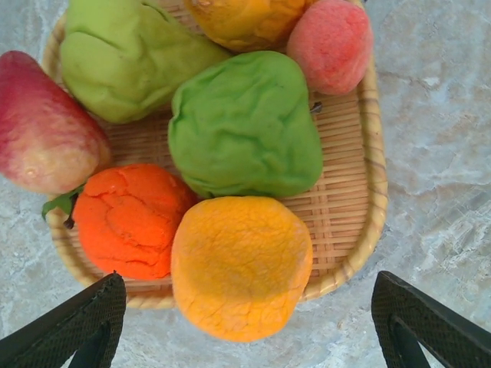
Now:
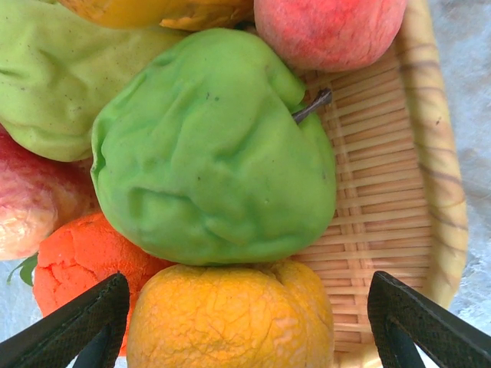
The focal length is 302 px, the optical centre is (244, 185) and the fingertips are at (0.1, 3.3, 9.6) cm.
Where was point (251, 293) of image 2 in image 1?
[278, 205]
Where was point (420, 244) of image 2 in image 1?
[361, 208]
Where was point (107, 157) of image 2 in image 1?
[197, 110]
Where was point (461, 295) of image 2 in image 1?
[378, 251]
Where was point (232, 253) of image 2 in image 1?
[271, 179]
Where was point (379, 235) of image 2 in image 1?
[335, 203]
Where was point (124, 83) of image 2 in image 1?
[182, 72]
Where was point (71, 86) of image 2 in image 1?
[149, 64]
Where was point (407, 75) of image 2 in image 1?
[362, 105]
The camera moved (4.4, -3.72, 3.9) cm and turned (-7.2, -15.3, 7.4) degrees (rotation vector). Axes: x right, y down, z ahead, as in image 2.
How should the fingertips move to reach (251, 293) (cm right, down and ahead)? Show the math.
Same point in image 1: (278, 205)
Lens distortion: small
With the camera's turn undone = (278, 205) rotated by (7.2, 15.3, -7.4) degrees = (364, 157)
Disparity in y = 157 - 293 = -136 px
Pixels from centre = 157 - 185 = -28 px
Depth = (focal length × move down - pixels from centre × move ahead) / disparity = (302 × (-3.72) - (-28) × 3.9) / (-136) = (-1123.44 - (-109.2)) / (-136) = -1014.24 / (-136) = 7.5 cm
Right of the camera = (x - centre x) × depth / focal length = (251 - 244) × 7.5 / 302 = 0.2 cm
Down from the camera = (y - centre y) × depth / focal length = (293 - 185) × 7.5 / 302 = 2.7 cm
From the fingertips = (right, down, depth) - fingertips = (0.2, 2.7, 7.5) - (0.1, 3.3, 9.6) = (0.1, -0.6, -2.1) cm
Is that point where the fingertips would close? maybe
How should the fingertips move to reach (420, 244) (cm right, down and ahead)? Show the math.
Same point in image 1: (361, 208)
Lens distortion: small
With the camera's turn undone = (361, 208) rotated by (7.2, 15.3, -7.4) degrees = (467, 147)
Disparity in y = 147 - 244 = -97 px
Pixels from centre = 147 - 185 = -38 px
Depth = (focal length × move down - pixels from centre × move ahead) / disparity = (302 × (-3.72) - (-38) × 3.9) / (-97) = (-1123.44 - (-148.2)) / (-97) = -975.24 / (-97) = 10.1 cm
Right of the camera = (x - centre x) × depth / focal length = (420 - 244) × 10.1 / 302 = 5.9 cm
Down from the camera = (y - centre y) × depth / focal length = (244 - 185) × 10.1 / 302 = 2.0 cm
From the fingertips = (right, down, depth) - fingertips = (5.9, 2.0, 10.1) - (0.1, 3.3, 9.6) = (5.8, -1.3, 0.5) cm
Is that point where the fingertips would close? no
